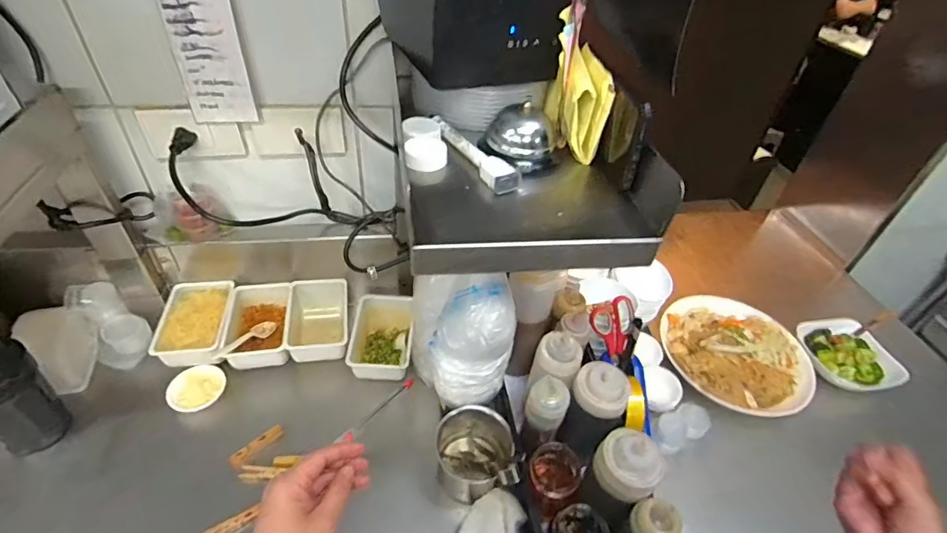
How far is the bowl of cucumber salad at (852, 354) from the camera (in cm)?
84.7
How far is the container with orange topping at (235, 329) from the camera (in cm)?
72.3
